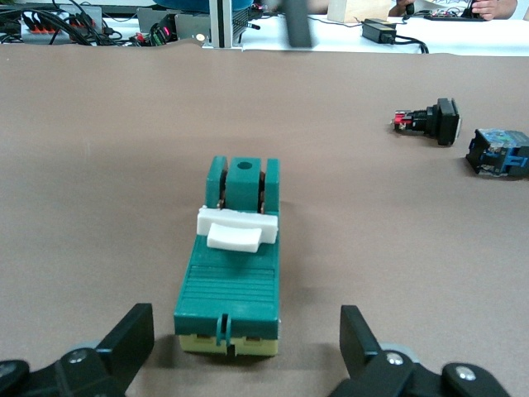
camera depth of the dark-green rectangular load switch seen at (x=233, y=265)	6.0 inches
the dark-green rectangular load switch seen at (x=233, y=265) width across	1.7 inches
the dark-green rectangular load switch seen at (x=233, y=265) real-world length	4.3 inches
